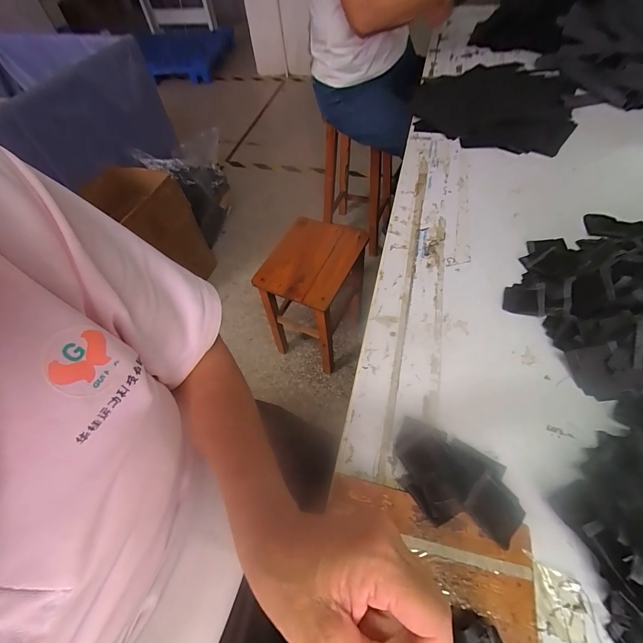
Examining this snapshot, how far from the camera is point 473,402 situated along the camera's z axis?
36.8 centimetres

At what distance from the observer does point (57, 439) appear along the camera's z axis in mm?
156

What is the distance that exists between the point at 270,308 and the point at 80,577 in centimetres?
89.8

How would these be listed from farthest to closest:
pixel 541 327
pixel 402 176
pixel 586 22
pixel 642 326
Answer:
1. pixel 586 22
2. pixel 402 176
3. pixel 541 327
4. pixel 642 326

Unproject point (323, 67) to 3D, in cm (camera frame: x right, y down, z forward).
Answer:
(0.8, -85.3, 107.2)

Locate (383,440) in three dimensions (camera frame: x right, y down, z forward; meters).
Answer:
(0.069, 0.133, 0.348)

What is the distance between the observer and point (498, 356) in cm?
39.8

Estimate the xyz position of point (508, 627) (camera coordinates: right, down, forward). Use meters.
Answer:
(0.150, 0.245, 0.250)

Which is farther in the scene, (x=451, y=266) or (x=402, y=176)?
(x=402, y=176)

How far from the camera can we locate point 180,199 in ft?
4.183

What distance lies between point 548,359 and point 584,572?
214 mm

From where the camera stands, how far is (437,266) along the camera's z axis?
49.3 cm

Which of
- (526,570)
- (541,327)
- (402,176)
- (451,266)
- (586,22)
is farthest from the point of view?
(586,22)

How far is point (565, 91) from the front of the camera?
76.6cm

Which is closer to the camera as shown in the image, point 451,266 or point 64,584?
point 64,584

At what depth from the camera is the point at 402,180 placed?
2.059 ft

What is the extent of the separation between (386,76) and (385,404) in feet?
3.606

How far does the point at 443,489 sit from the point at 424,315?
0.222 meters

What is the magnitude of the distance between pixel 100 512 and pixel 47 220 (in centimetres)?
15.8

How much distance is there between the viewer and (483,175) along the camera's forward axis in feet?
2.046

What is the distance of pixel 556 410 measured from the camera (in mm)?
357

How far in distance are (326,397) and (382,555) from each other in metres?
1.080
